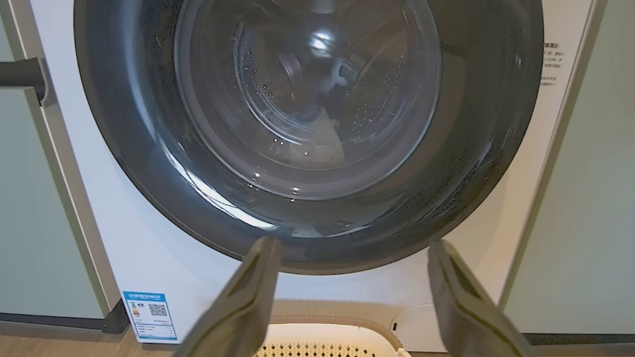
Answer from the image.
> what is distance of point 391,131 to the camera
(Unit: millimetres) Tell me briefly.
It's about 456 mm away.
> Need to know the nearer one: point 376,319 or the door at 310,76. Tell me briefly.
That would be the door at 310,76.
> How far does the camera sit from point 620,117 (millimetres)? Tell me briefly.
423 mm.
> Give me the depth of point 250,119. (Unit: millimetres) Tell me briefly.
Around 491 mm.
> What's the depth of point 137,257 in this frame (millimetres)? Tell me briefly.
579 mm from the camera.
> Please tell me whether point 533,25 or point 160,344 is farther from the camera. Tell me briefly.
Looks like point 160,344.
